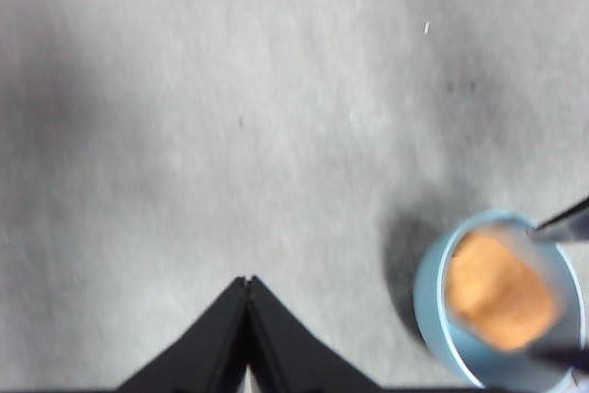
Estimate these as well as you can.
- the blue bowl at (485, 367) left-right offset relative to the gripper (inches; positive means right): 6
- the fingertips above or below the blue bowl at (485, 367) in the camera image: above
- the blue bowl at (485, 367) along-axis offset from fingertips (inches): 7
